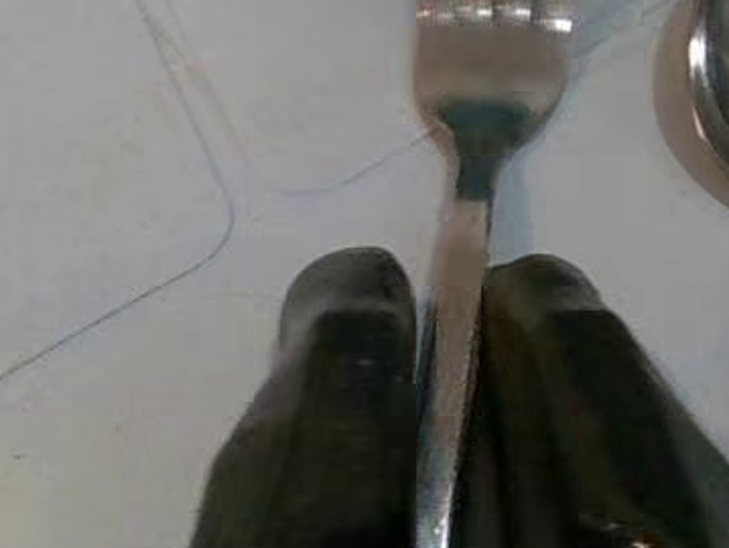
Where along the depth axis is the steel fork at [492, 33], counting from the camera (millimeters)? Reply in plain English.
Roughly 126mm.

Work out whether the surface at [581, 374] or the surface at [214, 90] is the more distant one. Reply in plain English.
The surface at [214, 90], it's more distant.

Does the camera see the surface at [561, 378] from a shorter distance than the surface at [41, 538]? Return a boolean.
True

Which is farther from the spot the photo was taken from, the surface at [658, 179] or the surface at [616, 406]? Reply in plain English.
My answer is the surface at [658, 179].

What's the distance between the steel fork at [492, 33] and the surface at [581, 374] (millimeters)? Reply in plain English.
Straight line: 71mm.

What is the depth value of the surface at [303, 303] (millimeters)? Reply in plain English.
Somewhere near 99mm.

